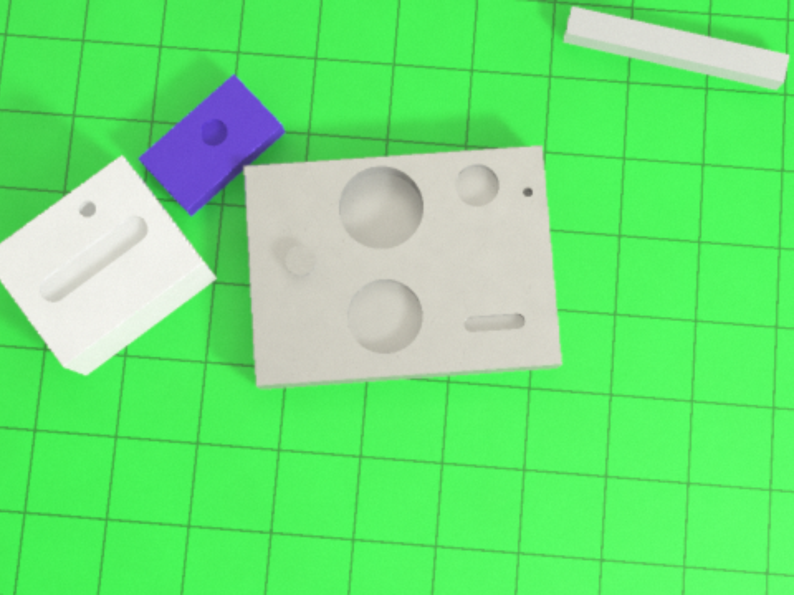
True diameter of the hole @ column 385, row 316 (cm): 4 centimetres
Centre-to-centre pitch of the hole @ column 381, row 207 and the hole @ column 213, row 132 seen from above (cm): 10 centimetres
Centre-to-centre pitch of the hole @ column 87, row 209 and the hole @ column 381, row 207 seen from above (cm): 15 centimetres
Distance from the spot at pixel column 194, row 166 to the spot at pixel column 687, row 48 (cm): 28 centimetres
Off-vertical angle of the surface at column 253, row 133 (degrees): 89°
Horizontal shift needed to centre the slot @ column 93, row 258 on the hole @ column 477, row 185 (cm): 21 centimetres
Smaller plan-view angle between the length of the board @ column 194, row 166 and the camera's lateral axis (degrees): 43°
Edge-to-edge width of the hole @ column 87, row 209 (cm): 1 centimetre
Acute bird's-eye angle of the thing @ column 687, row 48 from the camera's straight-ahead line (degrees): 74°
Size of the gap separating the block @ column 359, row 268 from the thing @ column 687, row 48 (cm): 7 centimetres
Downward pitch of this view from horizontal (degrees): 81°
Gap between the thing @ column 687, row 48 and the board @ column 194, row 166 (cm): 17 centimetres
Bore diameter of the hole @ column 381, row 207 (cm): 5 centimetres
